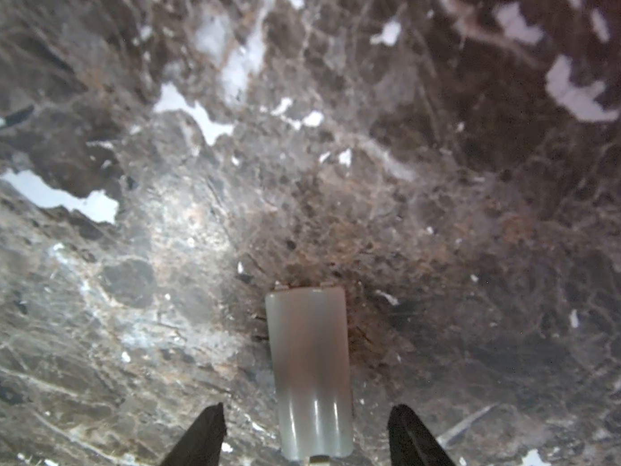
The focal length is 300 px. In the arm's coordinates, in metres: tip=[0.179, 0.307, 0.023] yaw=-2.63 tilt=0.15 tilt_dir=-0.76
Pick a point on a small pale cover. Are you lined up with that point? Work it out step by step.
Small pale cover: at (311, 372)
Spot straight below the gripper: (302, 401)
Offset right in the picture ~ 0.003 m
Offset up in the picture ~ 0.011 m
Picture right, in the arm's axes = (cos(yaw), sin(yaw)) = (cos(-2.63), sin(-2.63)) = (-0.872, -0.490)
Picture up, in the arm's axes = (-sin(yaw), cos(yaw)) = (0.490, -0.872)
Move = offset right * picture right + offset up * picture up = 0.003 * (-0.872, -0.490) + 0.011 * (0.490, -0.872) = (0.003, -0.011) m
New position = tip + move = (0.179, 0.307) + (0.003, -0.011) = (0.182, 0.296) m
Distance to move = sqrt(0.003**2 + (-0.011)**2) = 0.011 m
Lined up (within 0.02 m)? 0.011 < 0.02, so yes
